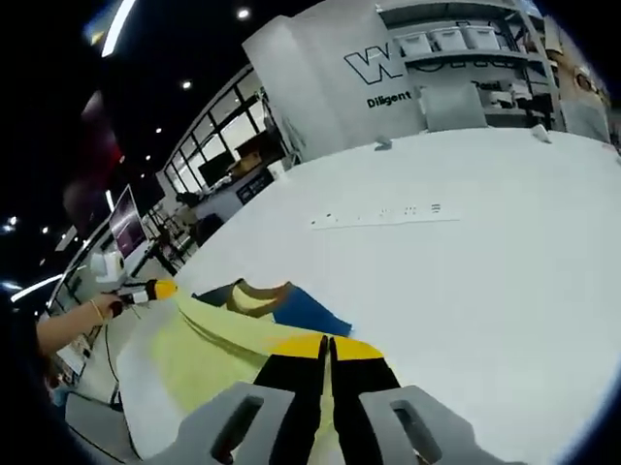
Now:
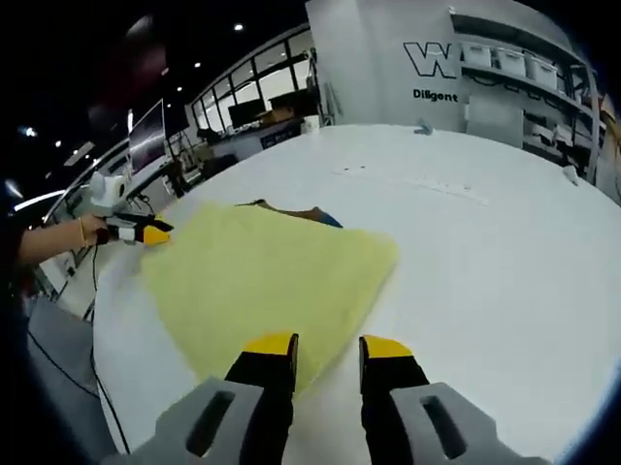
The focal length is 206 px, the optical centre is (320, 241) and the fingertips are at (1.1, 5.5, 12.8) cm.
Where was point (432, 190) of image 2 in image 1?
[401, 224]
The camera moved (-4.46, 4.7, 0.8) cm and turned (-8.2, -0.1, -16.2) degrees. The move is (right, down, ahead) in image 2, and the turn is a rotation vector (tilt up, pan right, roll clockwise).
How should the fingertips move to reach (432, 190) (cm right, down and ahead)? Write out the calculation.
Match in image 1: (401, 224)
Lens distortion: too large to triangulate
Depth ≈ 28.1 cm
Right of the camera ≈ 17.4 cm
Down from the camera ≈ -8.1 cm
Offset = (right, down, depth) - fingertips = (17.4, -8.1, 28.1) - (1.1, 5.5, 12.8) = (16.3, -13.6, 15.3) cm
Would the fingertips close on that exact spot? no
